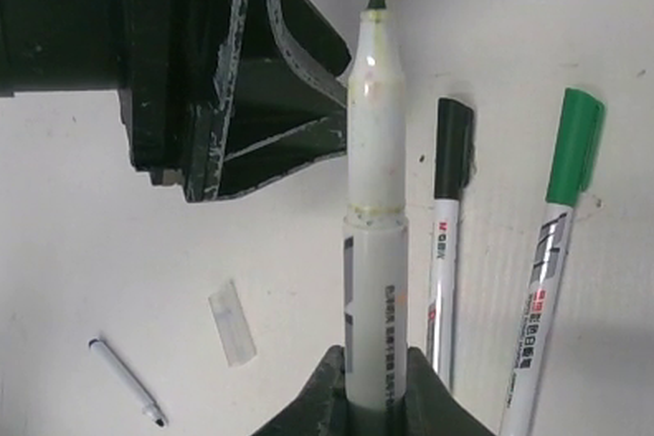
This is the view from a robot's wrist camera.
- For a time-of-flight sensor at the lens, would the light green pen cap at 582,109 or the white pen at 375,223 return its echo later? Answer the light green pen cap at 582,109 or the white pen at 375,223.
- the light green pen cap
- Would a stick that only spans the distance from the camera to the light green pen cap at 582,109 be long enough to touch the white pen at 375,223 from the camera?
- yes
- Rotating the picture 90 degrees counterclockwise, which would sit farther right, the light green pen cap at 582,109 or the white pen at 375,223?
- the white pen
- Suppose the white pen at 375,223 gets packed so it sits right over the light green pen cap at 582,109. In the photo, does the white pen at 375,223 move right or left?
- right
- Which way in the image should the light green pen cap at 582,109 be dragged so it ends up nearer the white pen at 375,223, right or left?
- left
